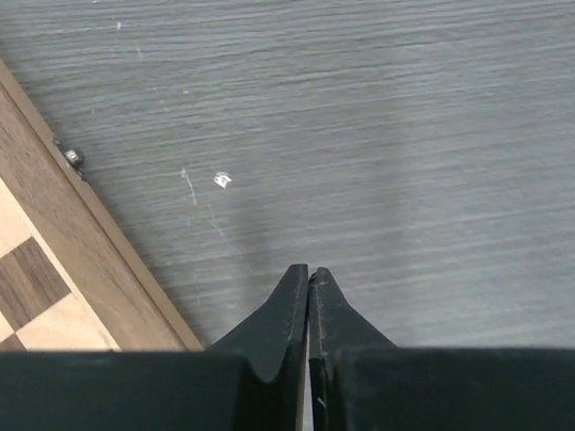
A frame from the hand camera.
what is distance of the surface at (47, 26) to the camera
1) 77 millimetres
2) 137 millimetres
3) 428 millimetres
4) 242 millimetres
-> 4)
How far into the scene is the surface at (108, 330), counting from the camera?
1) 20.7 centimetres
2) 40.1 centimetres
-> 1)
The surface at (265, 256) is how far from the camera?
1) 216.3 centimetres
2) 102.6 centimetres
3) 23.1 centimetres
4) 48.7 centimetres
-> 3)
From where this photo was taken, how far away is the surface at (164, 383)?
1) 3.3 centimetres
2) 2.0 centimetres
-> 1)
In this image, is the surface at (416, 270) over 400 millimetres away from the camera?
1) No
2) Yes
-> 1)
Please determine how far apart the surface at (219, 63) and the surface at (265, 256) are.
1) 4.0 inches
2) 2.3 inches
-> 1)
